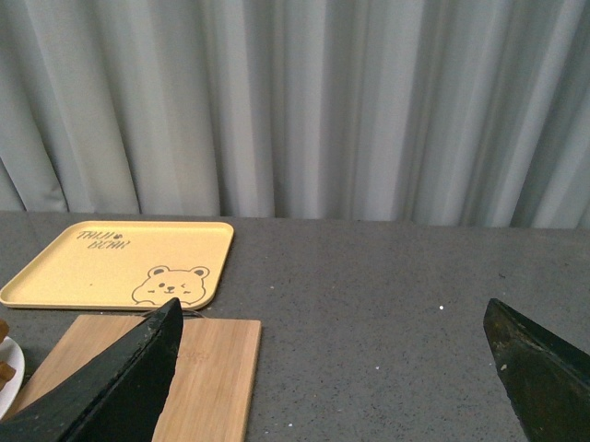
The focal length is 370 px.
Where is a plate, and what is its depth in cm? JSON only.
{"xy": [11, 354], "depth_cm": 40.9}
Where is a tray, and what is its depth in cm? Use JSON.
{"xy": [103, 264], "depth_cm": 59.4}
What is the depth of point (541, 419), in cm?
8.0
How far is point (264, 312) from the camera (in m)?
0.497
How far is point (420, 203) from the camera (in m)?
0.741
